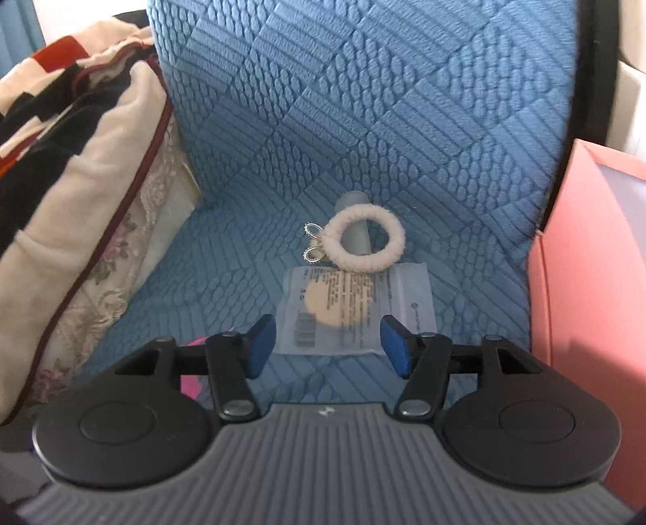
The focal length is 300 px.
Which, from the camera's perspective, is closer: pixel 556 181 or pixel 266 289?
pixel 556 181

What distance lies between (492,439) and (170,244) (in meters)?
0.33

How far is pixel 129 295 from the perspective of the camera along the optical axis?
9.82 inches

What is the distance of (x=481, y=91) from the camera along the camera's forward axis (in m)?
0.16

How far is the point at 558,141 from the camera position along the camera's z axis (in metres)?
0.14

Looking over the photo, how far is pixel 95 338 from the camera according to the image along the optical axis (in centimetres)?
21.5

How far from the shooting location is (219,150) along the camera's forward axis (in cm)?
27.7

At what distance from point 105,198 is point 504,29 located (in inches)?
12.81

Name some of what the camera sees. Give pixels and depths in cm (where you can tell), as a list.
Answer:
- pink box (586, 263): 11.4 cm
- clear plastic packet (355, 307)
- cream hair tie (365, 236)

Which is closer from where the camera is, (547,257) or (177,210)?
(547,257)

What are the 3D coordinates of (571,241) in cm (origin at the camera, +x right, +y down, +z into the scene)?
(14.3, -0.4, 13.5)

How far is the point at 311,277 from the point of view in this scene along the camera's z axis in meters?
0.23

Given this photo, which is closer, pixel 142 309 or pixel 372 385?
pixel 372 385

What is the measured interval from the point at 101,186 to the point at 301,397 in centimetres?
23.7

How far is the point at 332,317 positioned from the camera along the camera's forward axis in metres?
0.21

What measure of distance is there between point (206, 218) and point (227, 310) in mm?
127

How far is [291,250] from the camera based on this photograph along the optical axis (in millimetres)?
256

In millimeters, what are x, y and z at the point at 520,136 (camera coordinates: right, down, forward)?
(126, -74, 160)
